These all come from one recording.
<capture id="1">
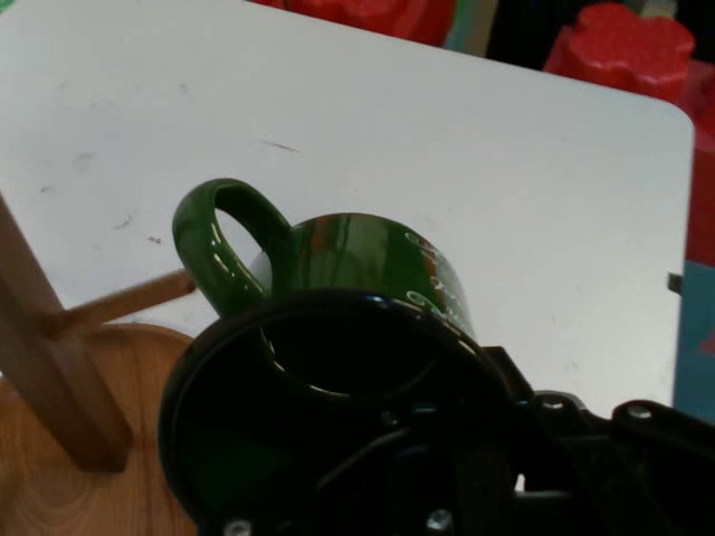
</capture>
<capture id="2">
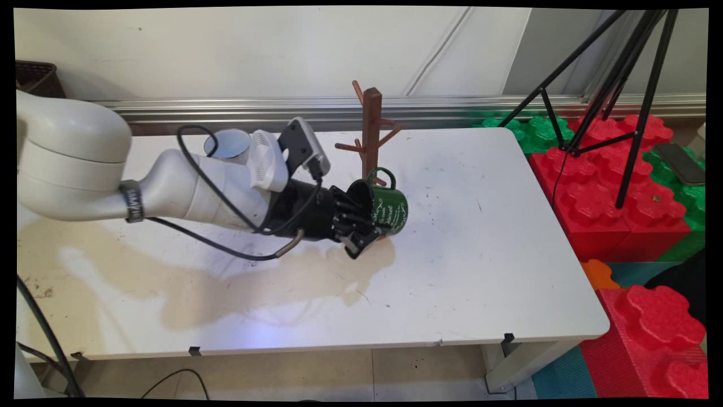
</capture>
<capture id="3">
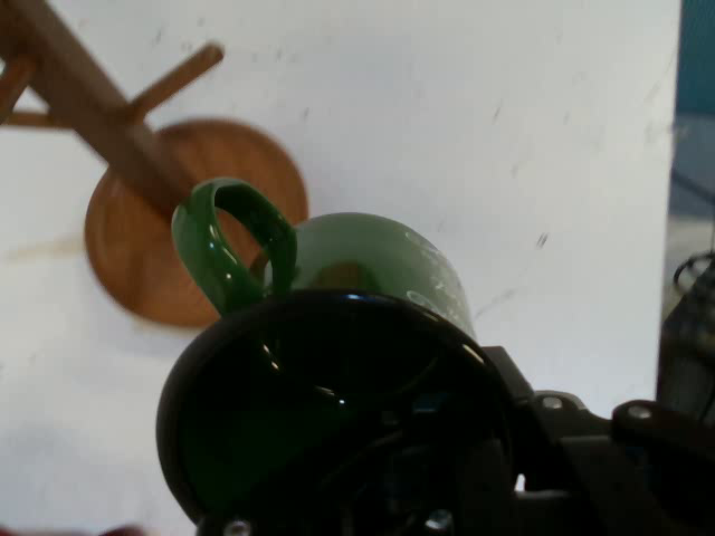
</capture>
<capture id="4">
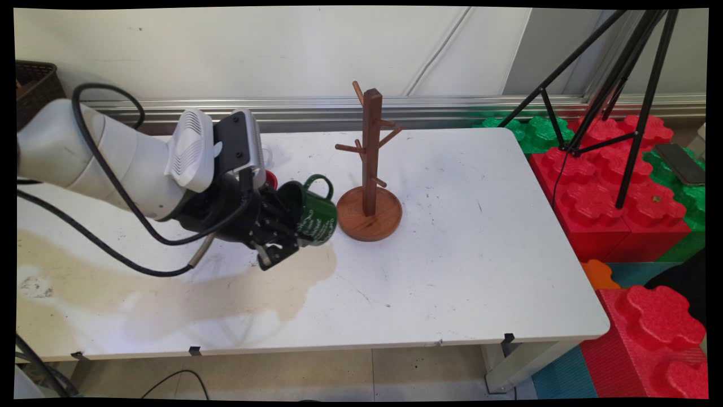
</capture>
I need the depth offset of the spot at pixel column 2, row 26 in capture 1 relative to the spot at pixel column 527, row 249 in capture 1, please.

133 mm.

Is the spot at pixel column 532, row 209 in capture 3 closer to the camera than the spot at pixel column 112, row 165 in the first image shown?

Yes.

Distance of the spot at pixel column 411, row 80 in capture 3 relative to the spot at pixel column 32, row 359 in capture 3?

315 mm.

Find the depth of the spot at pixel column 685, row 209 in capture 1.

498 mm.

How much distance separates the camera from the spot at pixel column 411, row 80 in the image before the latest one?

472 mm.

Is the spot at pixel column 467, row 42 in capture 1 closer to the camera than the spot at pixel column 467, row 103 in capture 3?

No.

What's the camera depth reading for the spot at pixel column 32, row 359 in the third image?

445 mm.

